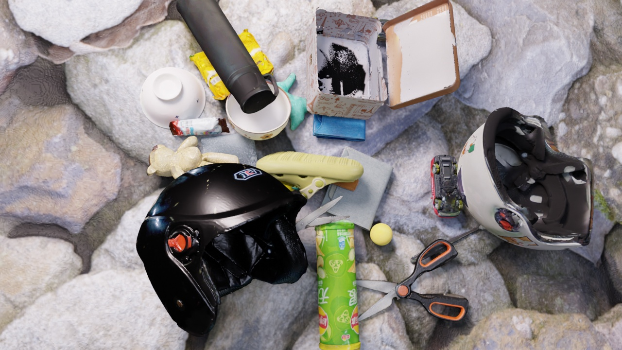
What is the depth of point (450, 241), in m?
0.84
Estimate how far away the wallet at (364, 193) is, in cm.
82.5
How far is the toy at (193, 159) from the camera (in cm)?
77.4
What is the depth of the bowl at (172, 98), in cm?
79.4
